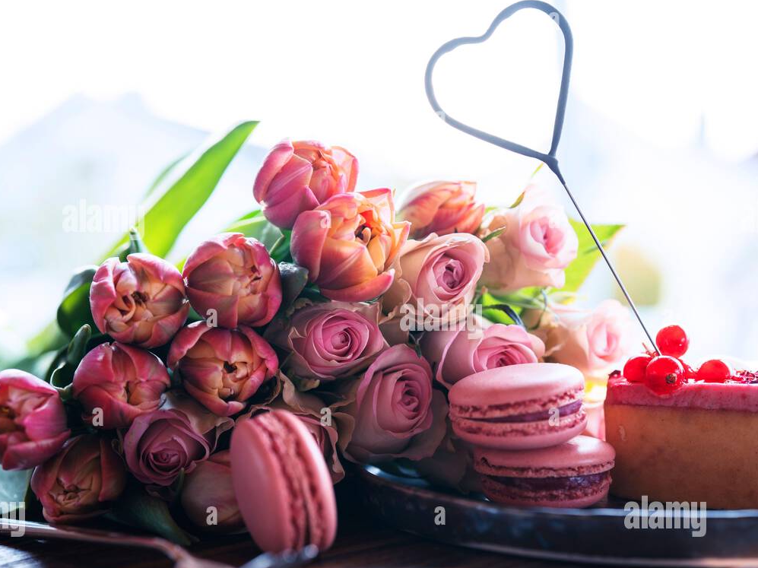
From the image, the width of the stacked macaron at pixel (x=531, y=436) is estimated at 5.2 cm.
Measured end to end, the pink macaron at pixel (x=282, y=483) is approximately 4.2 cm.
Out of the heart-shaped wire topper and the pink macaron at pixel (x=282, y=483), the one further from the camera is the heart-shaped wire topper.
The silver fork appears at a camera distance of 31.2 cm.
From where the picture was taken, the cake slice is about 37.9 cm away.
